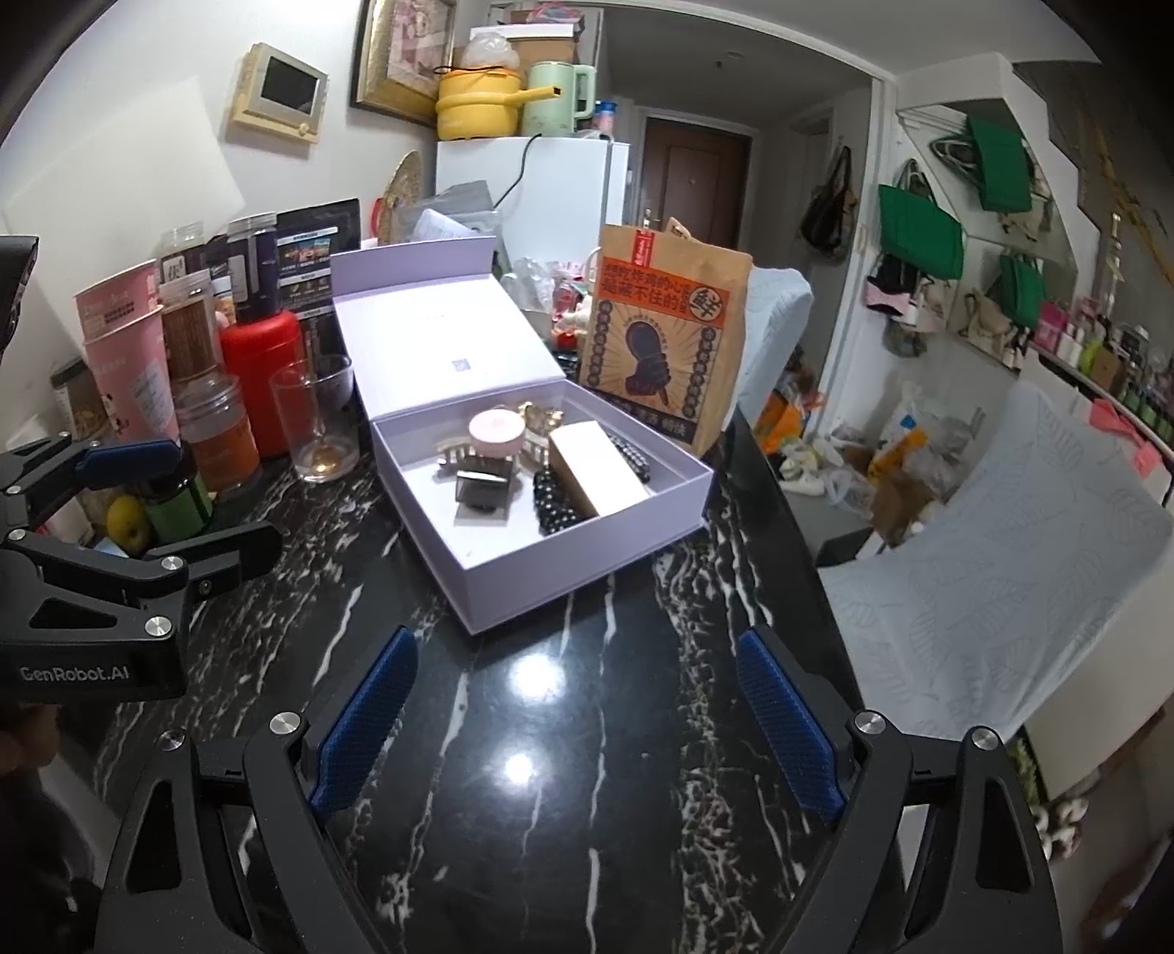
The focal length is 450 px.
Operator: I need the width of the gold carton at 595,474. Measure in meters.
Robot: ~0.05 meters.
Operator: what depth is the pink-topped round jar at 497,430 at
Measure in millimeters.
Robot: ~388 millimeters.
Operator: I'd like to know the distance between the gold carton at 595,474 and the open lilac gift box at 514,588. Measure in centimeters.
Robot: ~11 centimeters.
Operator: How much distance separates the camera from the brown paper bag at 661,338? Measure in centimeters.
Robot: ~43 centimeters.
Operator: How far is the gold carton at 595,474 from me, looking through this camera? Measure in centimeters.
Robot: ~35 centimeters.
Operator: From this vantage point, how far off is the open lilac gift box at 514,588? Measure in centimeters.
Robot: ~28 centimeters.
